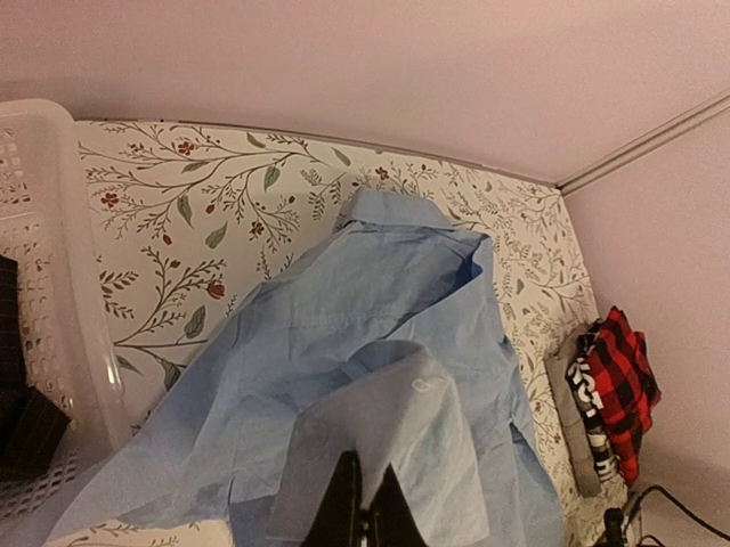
**I'd like the distance from the camera to pixel (49, 106). Round it.**
~19 cm

**What depth does the camera see pixel (221, 67) at? Round it.**
~31 cm

**Estimate the distance between the camera and pixel (89, 389). Round it.**
~19 cm

**How far apart, point to point, are pixel (537, 89) and pixel (89, 389)? Round it.**
~56 cm

**What's the distance from my viewpoint to pixel (537, 89)? Round it.**
~43 cm

**Need the camera-distance difference: pixel (554, 264) minus pixel (363, 130). Round it.**
~17 cm

